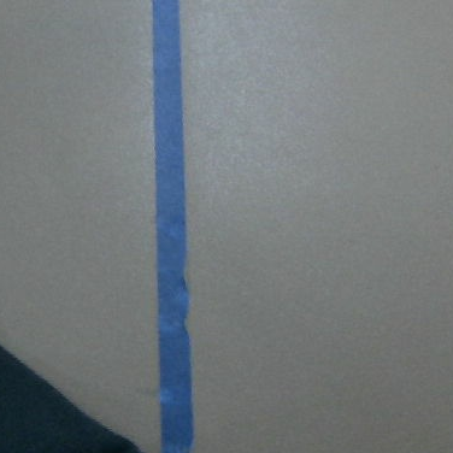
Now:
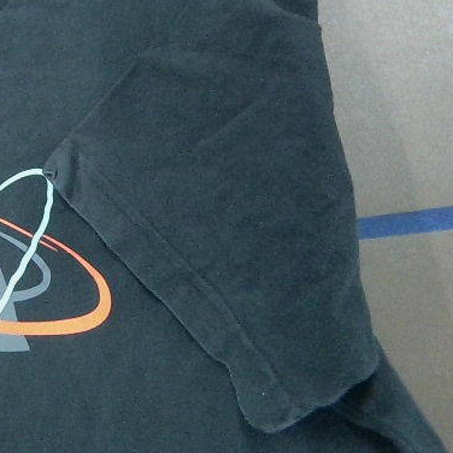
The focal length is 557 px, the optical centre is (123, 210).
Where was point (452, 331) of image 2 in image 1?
out of view
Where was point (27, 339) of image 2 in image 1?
out of view
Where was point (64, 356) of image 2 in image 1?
out of view
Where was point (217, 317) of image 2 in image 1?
out of view
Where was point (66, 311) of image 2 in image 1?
out of view
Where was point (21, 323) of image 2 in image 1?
out of view
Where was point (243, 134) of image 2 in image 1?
out of view
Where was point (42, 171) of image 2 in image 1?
out of view
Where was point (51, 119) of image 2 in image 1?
out of view
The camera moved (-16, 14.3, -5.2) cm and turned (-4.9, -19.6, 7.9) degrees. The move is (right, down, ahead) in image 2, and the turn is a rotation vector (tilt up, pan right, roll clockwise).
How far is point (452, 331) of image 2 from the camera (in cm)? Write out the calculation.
Same point in image 1: out of view, so can't triangulate
Depth by eye ≈ 23.4 cm
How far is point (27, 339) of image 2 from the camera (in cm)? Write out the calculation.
Same point in image 1: out of view, so can't triangulate
Depth by eye ≈ 31.5 cm
